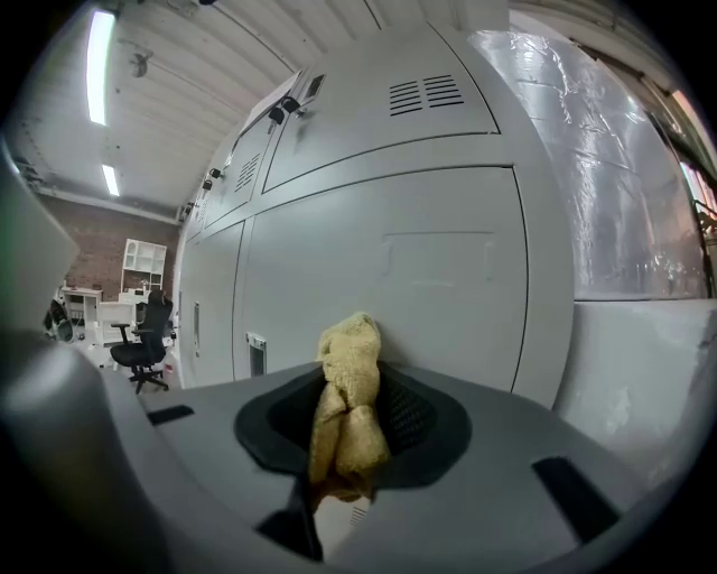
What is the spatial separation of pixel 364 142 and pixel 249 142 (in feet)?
1.111

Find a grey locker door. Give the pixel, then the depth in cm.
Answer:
[381,280], 10.7 cm

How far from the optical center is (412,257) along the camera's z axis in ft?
0.326

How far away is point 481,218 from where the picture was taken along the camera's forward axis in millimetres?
82

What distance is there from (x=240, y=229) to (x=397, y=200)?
0.225m

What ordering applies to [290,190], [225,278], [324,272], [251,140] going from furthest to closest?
[251,140], [225,278], [290,190], [324,272]

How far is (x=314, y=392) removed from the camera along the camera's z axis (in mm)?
82

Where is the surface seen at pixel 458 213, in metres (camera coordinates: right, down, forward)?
(0.060, -0.040, 0.088)

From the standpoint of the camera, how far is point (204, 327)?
26.5 cm

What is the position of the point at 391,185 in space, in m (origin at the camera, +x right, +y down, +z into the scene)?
(0.024, -0.068, 0.110)

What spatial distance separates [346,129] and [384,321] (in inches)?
7.24

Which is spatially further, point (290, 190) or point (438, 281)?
point (290, 190)

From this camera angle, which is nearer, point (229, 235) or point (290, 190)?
point (290, 190)

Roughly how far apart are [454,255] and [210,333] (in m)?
0.381

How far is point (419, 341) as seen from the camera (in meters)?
0.093

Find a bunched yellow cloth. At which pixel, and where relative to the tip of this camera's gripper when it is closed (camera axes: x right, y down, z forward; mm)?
[345,403], offset (0, 16, -23)

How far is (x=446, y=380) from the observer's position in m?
0.073

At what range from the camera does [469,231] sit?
0.085 meters

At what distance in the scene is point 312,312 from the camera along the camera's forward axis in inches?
5.18
